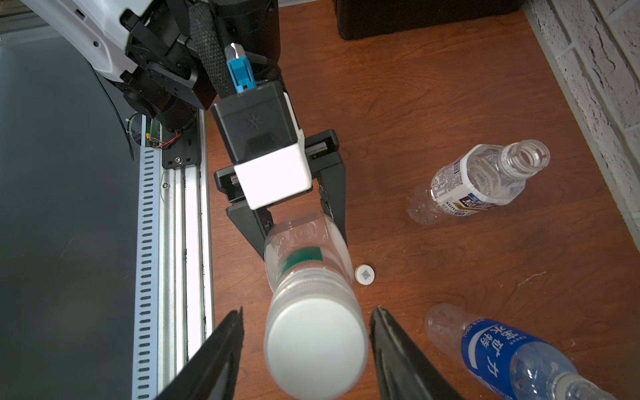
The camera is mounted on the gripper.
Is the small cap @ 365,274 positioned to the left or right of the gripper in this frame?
right

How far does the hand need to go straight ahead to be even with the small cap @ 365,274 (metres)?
0.213

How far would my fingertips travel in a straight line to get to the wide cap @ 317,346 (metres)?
0.016

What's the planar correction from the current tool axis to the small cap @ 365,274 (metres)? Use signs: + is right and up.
(0.090, -0.183)

